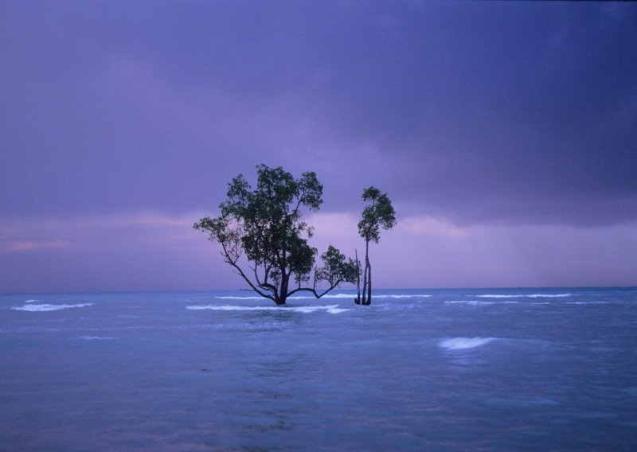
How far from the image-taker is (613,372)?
12.2 meters

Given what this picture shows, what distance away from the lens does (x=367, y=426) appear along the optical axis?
762 cm

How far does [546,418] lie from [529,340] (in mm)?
12189

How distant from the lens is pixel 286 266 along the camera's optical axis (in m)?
52.6

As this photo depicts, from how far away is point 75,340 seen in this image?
21.7m

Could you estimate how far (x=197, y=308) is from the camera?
5747cm

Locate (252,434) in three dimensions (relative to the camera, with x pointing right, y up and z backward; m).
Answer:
(-1.09, -3.47, -7.22)

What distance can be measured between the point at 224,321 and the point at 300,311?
40.8ft

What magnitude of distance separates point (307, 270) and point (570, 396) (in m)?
45.6

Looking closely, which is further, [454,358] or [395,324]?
[395,324]

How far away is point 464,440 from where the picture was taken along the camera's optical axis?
6863 mm

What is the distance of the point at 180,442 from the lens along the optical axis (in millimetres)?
6895

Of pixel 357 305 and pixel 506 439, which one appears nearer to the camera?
pixel 506 439

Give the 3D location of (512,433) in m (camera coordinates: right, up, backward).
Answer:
(3.22, -3.44, -7.21)

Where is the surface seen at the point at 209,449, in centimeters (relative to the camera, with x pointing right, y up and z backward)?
(-166, -338, -657)

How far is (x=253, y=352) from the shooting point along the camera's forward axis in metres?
16.9

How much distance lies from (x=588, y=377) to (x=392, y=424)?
23.2ft

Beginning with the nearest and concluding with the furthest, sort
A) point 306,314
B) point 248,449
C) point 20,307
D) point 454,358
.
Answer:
1. point 248,449
2. point 454,358
3. point 306,314
4. point 20,307

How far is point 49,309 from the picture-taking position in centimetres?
5862

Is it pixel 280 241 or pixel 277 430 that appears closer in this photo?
pixel 277 430

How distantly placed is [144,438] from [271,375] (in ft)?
18.1

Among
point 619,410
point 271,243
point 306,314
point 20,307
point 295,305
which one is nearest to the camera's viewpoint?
point 619,410

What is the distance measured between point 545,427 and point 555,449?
112 cm
